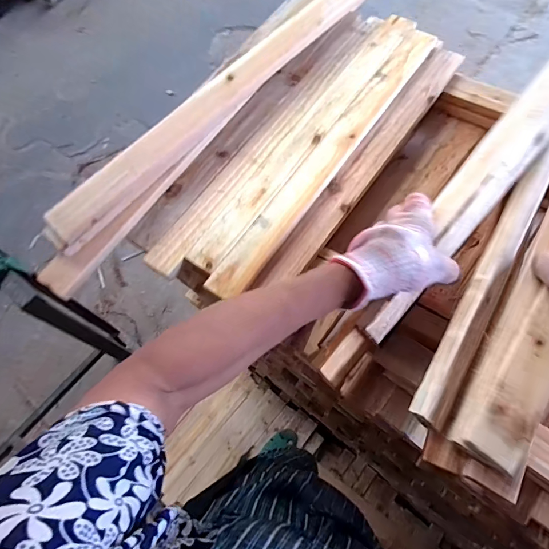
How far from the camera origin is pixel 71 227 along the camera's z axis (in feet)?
1.378

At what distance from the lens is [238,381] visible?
1.285 m

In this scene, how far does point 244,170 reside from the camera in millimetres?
485

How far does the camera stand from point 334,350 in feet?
1.229

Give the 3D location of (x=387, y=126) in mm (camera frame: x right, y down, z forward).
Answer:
(154, -201, 511)

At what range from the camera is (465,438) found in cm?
32.5

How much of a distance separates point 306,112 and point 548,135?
11.29 inches

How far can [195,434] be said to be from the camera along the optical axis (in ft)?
4.024

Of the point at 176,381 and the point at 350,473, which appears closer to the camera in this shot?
the point at 176,381

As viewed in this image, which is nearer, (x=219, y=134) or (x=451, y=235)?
(x=451, y=235)

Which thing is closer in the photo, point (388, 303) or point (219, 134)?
point (388, 303)

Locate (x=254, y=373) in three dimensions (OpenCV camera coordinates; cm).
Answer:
(-6.8, 34.0, 129.6)

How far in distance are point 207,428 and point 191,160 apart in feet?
3.283

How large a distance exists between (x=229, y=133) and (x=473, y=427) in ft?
1.432

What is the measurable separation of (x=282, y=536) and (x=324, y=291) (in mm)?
209

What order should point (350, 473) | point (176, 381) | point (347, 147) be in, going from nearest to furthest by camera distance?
1. point (176, 381)
2. point (347, 147)
3. point (350, 473)

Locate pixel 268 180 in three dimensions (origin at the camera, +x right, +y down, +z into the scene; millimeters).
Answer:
(-8, -118, 473)

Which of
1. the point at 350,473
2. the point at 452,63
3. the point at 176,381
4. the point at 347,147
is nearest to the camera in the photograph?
the point at 176,381

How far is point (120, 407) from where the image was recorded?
0.258 metres

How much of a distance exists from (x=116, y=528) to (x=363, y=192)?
417 millimetres

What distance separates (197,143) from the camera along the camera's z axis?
48.2 centimetres

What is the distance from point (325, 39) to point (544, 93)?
0.306m

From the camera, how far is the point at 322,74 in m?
0.540
